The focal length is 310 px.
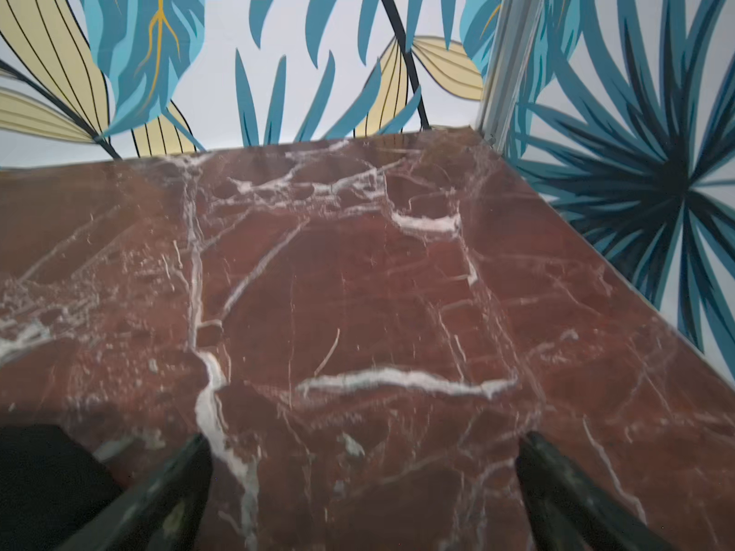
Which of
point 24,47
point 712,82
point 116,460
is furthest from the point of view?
point 24,47

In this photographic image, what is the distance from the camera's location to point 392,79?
0.420 meters

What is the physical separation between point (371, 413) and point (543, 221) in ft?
0.772

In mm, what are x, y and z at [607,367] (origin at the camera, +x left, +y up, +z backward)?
(-149, -53, -196)

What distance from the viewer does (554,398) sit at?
0.183m

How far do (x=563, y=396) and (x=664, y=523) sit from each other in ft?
0.194

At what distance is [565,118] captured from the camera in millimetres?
356

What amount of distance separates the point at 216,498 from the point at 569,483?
152mm

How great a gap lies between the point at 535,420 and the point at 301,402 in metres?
0.132

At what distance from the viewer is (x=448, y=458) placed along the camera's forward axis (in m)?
0.162

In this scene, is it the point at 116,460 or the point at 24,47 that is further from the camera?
the point at 24,47

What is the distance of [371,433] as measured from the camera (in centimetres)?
17.0

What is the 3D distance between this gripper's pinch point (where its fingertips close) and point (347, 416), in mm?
84

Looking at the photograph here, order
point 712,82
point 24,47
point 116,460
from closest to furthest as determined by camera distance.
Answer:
point 116,460
point 712,82
point 24,47

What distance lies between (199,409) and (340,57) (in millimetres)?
400

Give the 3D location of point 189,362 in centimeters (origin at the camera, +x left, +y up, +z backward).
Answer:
(11.4, -5.1, -19.6)

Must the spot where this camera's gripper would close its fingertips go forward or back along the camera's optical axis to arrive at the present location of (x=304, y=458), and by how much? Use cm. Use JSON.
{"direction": "forward", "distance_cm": 6.5}

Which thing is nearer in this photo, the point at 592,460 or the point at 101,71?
the point at 592,460

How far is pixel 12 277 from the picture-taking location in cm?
24.5

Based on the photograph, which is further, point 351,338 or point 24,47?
point 24,47

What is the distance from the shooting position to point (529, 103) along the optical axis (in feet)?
1.342

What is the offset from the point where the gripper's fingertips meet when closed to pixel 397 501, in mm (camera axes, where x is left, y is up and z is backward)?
(-15, -51, -53)

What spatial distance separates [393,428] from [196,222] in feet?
0.820

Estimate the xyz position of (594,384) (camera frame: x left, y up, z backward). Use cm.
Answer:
(-13.5, -6.1, -18.9)

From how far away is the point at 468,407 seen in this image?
17.9 centimetres

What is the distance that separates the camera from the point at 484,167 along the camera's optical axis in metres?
0.362

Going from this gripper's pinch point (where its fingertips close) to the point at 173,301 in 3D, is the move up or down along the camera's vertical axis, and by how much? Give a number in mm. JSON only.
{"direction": "up", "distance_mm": 31}
